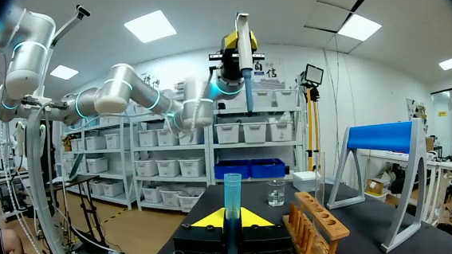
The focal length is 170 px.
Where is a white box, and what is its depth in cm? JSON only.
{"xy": [254, 130], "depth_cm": 191.6}
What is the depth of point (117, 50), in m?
2.020
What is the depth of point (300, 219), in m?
0.325
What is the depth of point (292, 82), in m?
2.454
